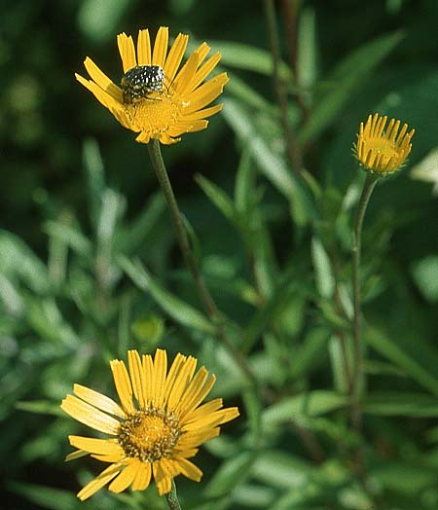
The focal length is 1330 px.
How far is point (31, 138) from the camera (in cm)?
57.1
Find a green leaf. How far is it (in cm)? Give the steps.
Pixel: (271, 162)
Endpoints: (225, 100), (311, 218)
Span in pixels = sqrt((311 - 225)**2 + (218 - 100)**2) = 146 px
True span ~ 4.6 cm
Depth = focal length * true span / span in pixels = 1330 * 4.6 / 146 = 41.9 cm
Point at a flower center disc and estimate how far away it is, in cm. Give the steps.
Pixel: (149, 434)
Endpoints: (119, 441), (179, 428)
Span in pixels = sqrt((179 - 119)**2 + (441 - 428)**2) = 61 px
True span ~ 1.4 cm
Depth = focal length * true span / span in pixels = 1330 * 1.4 / 61 = 30.5 cm
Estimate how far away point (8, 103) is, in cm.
57.2
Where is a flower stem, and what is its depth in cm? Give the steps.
Pixel: (357, 298)
Endpoints: (355, 426), (369, 173)
Span in pixels = sqrt((369 - 355)**2 + (426 - 173)**2) = 253 px
True span ~ 5.8 cm
Depth = focal length * true span / span in pixels = 1330 * 5.8 / 253 = 30.5 cm
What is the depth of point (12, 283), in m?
0.45
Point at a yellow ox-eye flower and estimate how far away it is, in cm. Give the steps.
Pixel: (148, 421)
Endpoints: (66, 458), (214, 381)
Span in pixels = sqrt((214 - 66)**2 + (458 - 381)**2) = 167 px
True span ~ 3.7 cm
Depth = focal length * true span / span in pixels = 1330 * 3.7 / 167 = 29.5 cm
